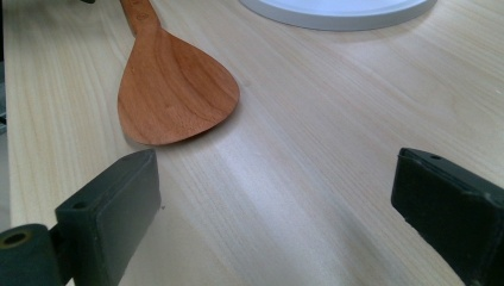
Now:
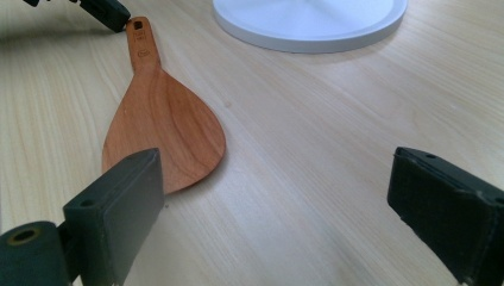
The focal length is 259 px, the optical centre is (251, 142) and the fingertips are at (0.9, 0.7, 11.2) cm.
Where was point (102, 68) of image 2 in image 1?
[114, 42]
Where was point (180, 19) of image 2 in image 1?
out of view
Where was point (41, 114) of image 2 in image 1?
[50, 89]
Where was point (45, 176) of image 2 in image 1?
[55, 153]
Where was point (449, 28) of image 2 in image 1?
[494, 5]
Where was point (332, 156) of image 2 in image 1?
[360, 142]
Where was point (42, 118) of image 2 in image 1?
[52, 93]
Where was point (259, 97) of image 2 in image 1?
[281, 76]
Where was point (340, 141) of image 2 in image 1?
[370, 126]
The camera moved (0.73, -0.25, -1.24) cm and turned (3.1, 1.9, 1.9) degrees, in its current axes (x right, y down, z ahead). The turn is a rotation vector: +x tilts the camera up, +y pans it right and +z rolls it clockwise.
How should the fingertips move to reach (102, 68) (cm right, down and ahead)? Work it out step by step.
In image 1: (114, 42)
Lens distortion: small
Without the rotation = (114, 42) rotated by (-3.1, -1.9, -1.9) degrees = (102, 61)
Parallax in y = 61 − 68 = -7 px, too small to triangulate
Depth ≈ 23.2 cm
Right of the camera = (x − centre x) × depth ÷ focal length = (102 − 251) × 23.2 ÷ 259 = -13.3 cm
Down from the camera = (y − centre y) × depth ÷ focal length = (68 − 142) × 23.2 ÷ 259 = -6.6 cm
From the fingertips = (right, down, depth) − fingertips = (-13.3, -6.6, 23.2) − (0.9, 0.7, 11.2) = (-14.2, -7.3, 12.0) cm
Between the fingers? no
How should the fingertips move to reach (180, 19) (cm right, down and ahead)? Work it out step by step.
In image 1: out of view, so can't triangulate
Depth ≈ 28.4 cm
Right of the camera ≈ -7.9 cm
Down from the camera ≈ -13.6 cm
From the fingertips = (right, down, depth) − fingertips = (-7.9, -13.6, 28.4) − (0.9, 0.7, 11.2) = (-8.8, -14.3, 17.2) cm
Between the fingers? no
